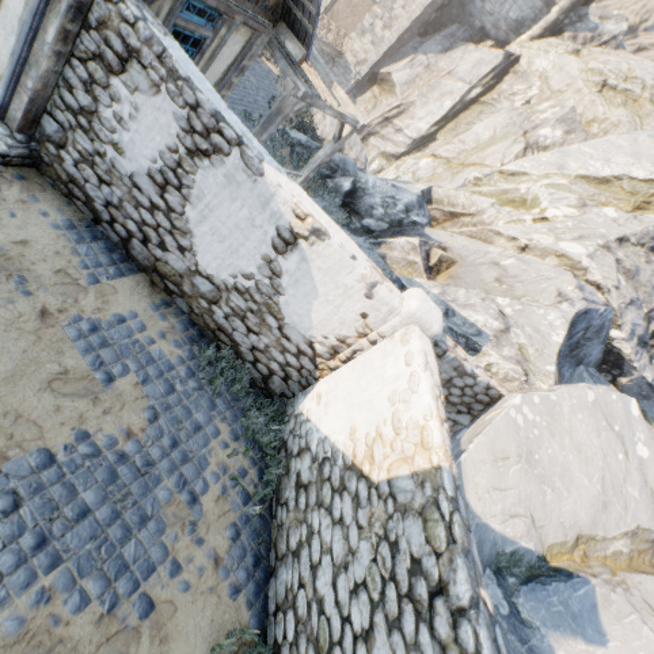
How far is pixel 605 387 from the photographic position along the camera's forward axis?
14013 millimetres

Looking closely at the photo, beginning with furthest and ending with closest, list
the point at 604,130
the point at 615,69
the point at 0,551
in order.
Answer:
the point at 615,69, the point at 604,130, the point at 0,551

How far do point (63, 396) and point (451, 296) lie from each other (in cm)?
853

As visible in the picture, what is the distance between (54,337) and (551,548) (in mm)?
7234

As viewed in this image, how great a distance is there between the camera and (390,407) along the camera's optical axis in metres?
5.97

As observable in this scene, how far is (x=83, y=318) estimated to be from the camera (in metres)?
5.90

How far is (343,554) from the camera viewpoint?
5.30 meters

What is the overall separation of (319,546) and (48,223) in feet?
20.1

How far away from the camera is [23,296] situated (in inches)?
213

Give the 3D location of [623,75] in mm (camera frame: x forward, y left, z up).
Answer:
(29209, -18369, 15724)

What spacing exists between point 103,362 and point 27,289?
1.38m

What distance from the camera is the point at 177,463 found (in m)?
5.81

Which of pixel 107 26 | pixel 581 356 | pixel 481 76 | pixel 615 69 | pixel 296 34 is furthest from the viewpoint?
pixel 481 76

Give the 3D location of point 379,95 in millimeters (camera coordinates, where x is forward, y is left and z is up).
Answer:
(35204, -3956, 18289)

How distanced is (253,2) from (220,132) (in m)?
3.44

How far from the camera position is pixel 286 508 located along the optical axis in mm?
6410

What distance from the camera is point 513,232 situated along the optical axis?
14.2 metres

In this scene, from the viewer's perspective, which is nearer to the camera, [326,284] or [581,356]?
[326,284]

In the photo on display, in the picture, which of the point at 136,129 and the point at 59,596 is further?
the point at 136,129

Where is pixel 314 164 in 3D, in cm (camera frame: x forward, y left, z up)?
(1202, 41, 444)

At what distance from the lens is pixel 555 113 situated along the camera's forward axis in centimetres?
2668

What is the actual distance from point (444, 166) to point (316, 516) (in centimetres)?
2560

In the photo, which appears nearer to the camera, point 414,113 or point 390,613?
point 390,613
